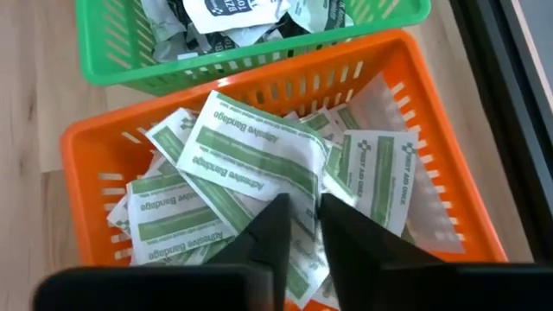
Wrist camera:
In the gripper frame, the orange basket @ (471, 219)'s up/down displacement from the approach line is 6 mm down.
Getting the fingertips onto the green-and-white strip packet @ (246, 155) requires moving 26 mm left, 14 mm up and 15 mm forward.
In the photo, the orange basket @ (471, 219) is found to the right of the gripper.
The off-center distance of the top strip packet @ (298, 203) from the gripper centerline is 4 mm left.
